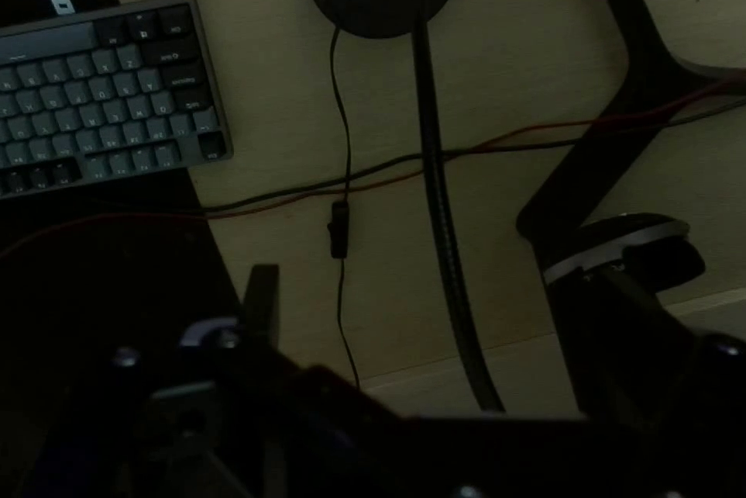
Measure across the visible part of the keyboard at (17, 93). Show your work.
True size ≈ 13.0 cm
Edges: (5, 27), (35, 192)
Size in the image = √((35 − 5)² + (192 − 27)²) = 168 px
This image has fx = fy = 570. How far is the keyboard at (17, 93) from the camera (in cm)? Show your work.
Depth = focal length × true size / size in the image = 570 × 13.0 / 168 = 44.1 cm
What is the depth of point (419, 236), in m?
0.58
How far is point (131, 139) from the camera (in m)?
0.46
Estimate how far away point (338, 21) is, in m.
0.45
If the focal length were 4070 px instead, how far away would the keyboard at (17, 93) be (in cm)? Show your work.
Depth = focal length × true size / size in the image = 4070 × 13.0 / 168 = 314.9 cm
